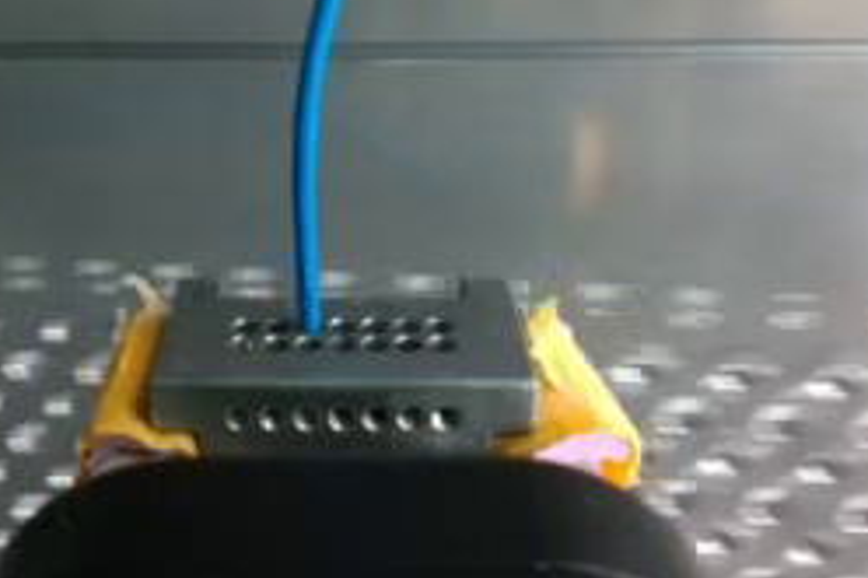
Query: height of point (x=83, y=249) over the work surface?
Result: approximately 0.000 metres
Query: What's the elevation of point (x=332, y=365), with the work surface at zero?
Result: approximately 0.129 metres
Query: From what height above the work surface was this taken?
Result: approximately 0.228 metres
